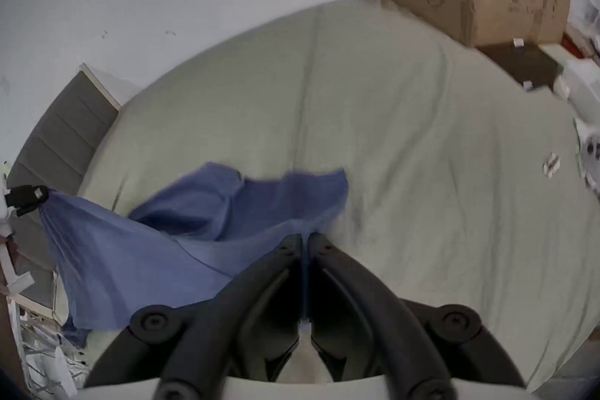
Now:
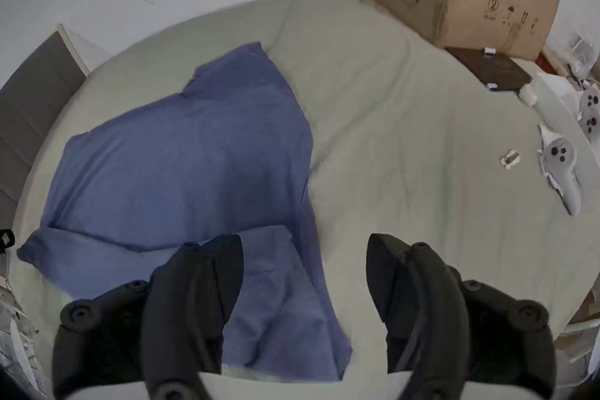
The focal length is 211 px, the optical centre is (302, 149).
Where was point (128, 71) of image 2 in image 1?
[163, 106]
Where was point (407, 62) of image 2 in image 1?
[445, 72]
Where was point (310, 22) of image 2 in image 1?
[339, 38]
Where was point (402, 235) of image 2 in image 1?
[461, 256]
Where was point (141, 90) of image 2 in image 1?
[181, 127]
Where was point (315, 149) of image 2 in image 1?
[374, 182]
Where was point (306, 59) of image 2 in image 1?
[346, 82]
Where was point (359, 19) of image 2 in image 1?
[387, 28]
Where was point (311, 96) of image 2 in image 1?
[360, 123]
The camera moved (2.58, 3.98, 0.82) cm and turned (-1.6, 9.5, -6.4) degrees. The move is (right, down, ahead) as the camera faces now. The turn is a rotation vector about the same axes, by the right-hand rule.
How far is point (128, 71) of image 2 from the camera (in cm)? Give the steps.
Match in image 1: (163, 106)
Lens distortion: too large to triangulate
Depth ≈ 52.0 cm
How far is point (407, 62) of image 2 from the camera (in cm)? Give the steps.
Match in image 1: (445, 72)
Lens distortion: too large to triangulate
Depth ≈ 35.1 cm
